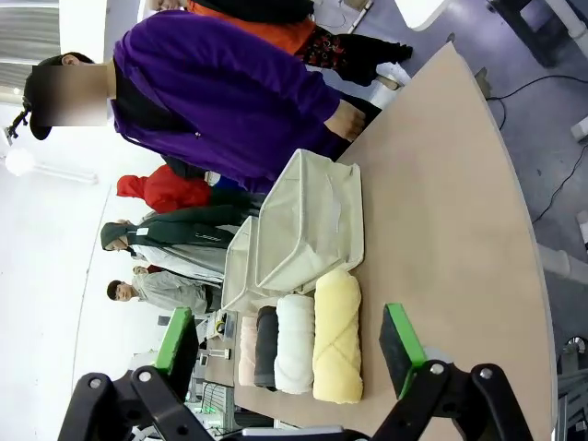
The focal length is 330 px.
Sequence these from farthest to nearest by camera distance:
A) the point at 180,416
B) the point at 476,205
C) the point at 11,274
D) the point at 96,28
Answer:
the point at 11,274 → the point at 96,28 → the point at 476,205 → the point at 180,416

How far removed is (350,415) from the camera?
1.689ft

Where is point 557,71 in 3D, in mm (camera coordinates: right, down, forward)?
(1006, -580, 908)

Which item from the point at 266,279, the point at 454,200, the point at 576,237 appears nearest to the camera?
the point at 454,200

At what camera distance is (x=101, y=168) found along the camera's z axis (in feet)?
15.279

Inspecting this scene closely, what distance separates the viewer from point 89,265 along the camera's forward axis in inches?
187.34

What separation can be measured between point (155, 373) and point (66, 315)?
5.706 meters

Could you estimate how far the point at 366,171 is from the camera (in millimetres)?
655

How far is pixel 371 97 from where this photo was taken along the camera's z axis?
7.502ft

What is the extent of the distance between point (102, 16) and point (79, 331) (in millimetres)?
4445

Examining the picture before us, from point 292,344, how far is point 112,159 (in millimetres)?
5070

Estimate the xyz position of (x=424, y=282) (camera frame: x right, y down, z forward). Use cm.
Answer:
(18.3, 8.7, 44.2)

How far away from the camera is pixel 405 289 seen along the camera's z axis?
479mm

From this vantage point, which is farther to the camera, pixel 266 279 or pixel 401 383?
pixel 266 279

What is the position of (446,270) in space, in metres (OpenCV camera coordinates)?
(0.202, 0.066, 0.410)

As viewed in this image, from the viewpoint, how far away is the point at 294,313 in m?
0.689

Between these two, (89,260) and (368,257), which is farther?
(89,260)

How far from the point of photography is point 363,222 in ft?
2.051

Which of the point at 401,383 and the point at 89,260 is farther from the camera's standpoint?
the point at 89,260

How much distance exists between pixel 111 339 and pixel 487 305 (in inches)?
219.17

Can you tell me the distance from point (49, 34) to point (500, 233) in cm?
417.5

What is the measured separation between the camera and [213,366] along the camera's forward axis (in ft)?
8.327

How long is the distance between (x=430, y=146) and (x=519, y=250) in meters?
0.233
